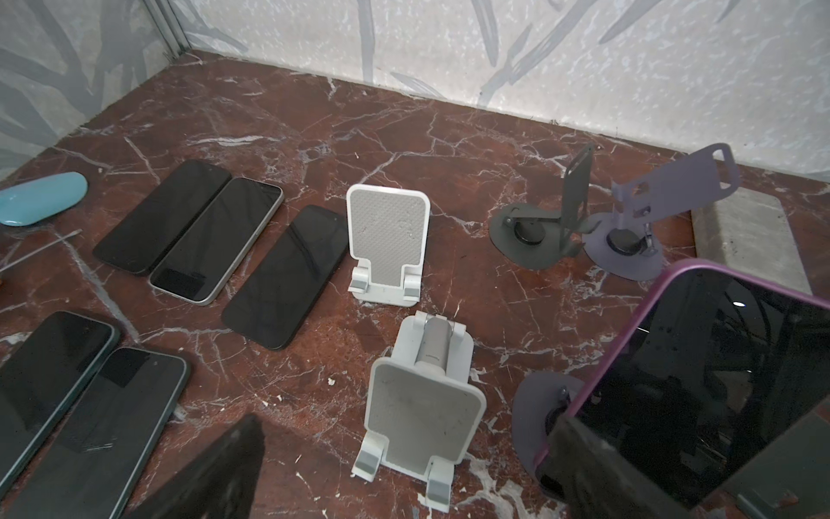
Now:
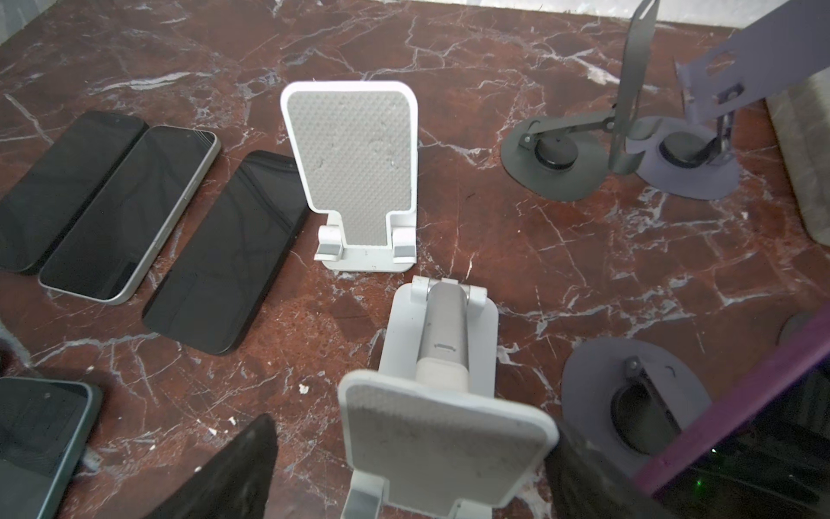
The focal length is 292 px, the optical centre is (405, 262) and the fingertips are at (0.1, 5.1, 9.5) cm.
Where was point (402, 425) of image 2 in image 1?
[402, 393]
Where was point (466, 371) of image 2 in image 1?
[444, 372]
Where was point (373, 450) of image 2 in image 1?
[383, 412]
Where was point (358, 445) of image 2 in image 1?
[375, 407]
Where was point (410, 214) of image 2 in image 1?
[419, 267]
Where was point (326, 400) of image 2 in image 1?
[346, 391]
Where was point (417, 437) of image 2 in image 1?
[411, 402]
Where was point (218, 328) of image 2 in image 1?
[274, 330]
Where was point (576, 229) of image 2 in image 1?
[538, 291]
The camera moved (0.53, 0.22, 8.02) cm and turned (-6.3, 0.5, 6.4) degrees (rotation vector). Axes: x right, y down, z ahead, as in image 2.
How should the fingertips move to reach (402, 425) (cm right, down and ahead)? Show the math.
Same point in image 1: (402, 393)
Lens distortion: small
Without the rotation = (402, 393) rotated by (6.3, -0.5, -6.4) degrees = (412, 356)
Parallax in y = 356 - 425 = -69 px
Pixels from centre = 356 - 262 = 94 px
Depth = (focal length * move down - pixels from centre * move ahead) / parallax = (292 * 0.22 - 94 * 8.02) / (-69) = (64.24 - 753.88) / (-69) = -689.64 / (-69) = 10.0 cm
Right of the camera ~ -0.1 cm
Down from the camera ~ 5.2 cm
From the fingertips = (right, down, depth) - fingertips = (-0.1, 5.2, 10.0) - (0.1, 5.1, 9.5) = (-0.2, 0.1, 0.5) cm
Between the fingers? yes
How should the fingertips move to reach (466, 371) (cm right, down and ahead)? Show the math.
Same point in image 1: (444, 372)
Lens distortion: small, but non-square pixels can throw off triangulation
Depth ~ 11.4 cm
Right of the camera ~ 2.4 cm
Down from the camera ~ 4.0 cm
From the fingertips = (right, down, depth) - fingertips = (2.4, 4.0, 11.4) - (0.1, 5.1, 9.5) = (2.3, -1.1, 1.9) cm
Between the fingers? no
